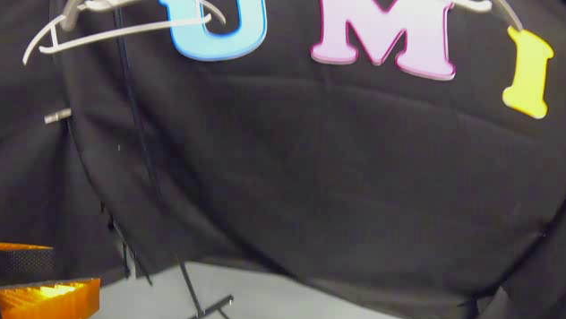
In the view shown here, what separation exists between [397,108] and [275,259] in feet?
2.438

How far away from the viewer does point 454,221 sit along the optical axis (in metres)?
0.740

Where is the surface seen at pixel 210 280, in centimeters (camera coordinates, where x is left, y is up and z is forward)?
(30.7, -58.0, 109.9)

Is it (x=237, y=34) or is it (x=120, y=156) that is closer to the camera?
(x=237, y=34)

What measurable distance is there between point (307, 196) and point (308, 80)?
1.266 feet

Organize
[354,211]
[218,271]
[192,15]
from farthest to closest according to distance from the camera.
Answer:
1. [218,271]
2. [354,211]
3. [192,15]

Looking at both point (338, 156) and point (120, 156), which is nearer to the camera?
point (338, 156)

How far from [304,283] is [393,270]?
368mm

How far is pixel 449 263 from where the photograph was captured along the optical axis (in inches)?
31.69

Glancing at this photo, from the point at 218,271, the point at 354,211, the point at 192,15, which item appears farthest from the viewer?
the point at 218,271

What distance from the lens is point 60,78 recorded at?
0.766 meters

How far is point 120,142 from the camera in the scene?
0.940m

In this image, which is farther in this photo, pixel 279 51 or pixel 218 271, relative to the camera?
pixel 218 271

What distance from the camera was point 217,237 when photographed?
1.061 metres

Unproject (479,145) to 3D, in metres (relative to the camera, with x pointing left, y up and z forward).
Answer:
(-0.513, 0.080, 0.626)

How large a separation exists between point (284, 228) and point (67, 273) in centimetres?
101.3

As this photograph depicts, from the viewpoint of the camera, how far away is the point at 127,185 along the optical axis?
1000 millimetres

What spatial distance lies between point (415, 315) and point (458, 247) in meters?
0.414

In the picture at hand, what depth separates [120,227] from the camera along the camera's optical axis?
1043mm

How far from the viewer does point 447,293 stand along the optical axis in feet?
2.822

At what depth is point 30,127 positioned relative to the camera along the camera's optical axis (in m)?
0.712

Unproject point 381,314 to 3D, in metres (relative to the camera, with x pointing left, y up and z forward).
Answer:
(-0.421, -0.661, 0.934)

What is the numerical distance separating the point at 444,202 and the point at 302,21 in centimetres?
64.7
